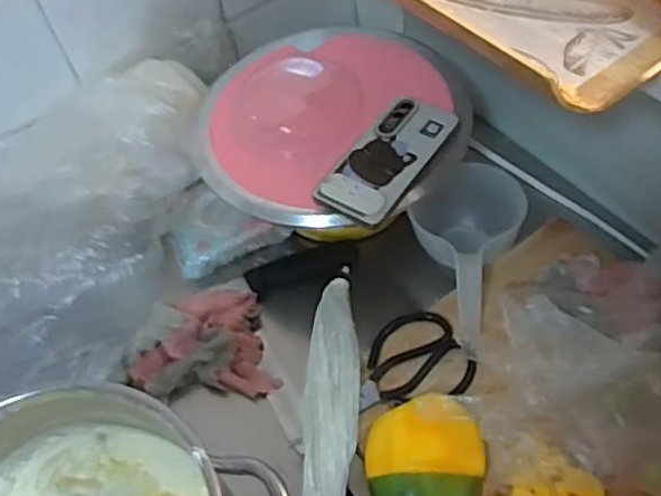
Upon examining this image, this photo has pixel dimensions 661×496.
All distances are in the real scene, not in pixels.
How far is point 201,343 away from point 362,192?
0.739 ft

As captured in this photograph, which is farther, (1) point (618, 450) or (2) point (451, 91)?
(2) point (451, 91)

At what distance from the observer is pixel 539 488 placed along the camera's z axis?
58.9 cm

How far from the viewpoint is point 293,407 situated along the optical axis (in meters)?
0.69

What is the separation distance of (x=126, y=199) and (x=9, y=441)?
28.6cm

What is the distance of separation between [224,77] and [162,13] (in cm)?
12.4

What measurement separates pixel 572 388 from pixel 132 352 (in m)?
0.42

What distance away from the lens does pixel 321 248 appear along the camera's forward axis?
0.78 m

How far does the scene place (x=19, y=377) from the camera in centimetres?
63.5

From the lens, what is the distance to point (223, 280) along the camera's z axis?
804mm

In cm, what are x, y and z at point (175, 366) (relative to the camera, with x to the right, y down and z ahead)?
(-15.6, 12.0, 71.2)

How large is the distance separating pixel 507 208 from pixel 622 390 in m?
0.25

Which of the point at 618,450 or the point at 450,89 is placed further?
the point at 450,89

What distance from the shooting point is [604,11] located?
53.9cm

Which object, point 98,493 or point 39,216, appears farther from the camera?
point 39,216

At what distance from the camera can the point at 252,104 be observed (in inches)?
29.65

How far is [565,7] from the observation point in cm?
54.6

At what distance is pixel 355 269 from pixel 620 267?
28.0 centimetres

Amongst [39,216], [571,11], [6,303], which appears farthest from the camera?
[39,216]

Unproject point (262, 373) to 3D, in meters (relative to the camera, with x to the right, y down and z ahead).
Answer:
(-0.068, 0.127, 0.706)

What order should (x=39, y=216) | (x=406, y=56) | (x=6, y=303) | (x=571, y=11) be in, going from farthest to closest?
(x=406, y=56), (x=39, y=216), (x=6, y=303), (x=571, y=11)

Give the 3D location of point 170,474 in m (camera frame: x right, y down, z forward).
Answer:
(-0.132, 0.187, 0.583)

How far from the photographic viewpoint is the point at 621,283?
660mm
